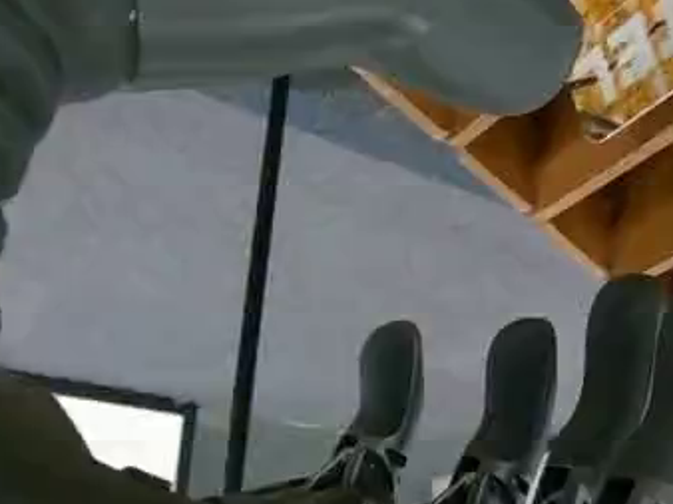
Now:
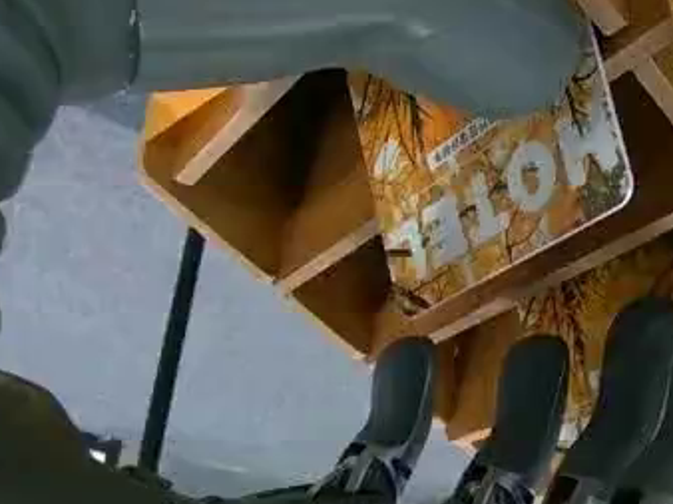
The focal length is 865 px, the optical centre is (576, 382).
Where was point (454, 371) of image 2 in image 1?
[608, 220]
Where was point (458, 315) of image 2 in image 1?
[634, 146]
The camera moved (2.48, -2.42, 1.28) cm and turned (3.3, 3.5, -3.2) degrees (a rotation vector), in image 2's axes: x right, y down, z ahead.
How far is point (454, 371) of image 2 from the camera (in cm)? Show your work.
Same point in image 1: (608, 220)
Lens distortion: small
Without the rotation = (608, 220) rotated by (-3.3, -3.5, 3.2) degrees = (563, 272)
Shift in x = 563 - 454 = 109 px
Pixels from centre = 563 - 576 = -13 px
Depth = (focal length × move right - pixels from centre × move ahead) / shift = (865 × 2.48 - (-13) × 1.28) / 109 = (2145.2 - (-16.64)) / 109 = 2161.84 / 109 = 19.8 cm
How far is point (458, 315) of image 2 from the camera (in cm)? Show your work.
Same point in image 1: (634, 146)
Lens distortion: small
Without the rotation = (634, 146) rotated by (-3.3, -3.5, 3.2) degrees = (592, 201)
Shift in x = 592 - 458 = 134 px
Pixels from centre = 592 - 576 = 16 px
Depth = (focal length × move right - pixels from centre × move ahead) / shift = (865 × 2.48 - 16 × 1.28) / 134 = (2145.2 - 20.48) / 134 = 2124.72 / 134 = 15.9 cm
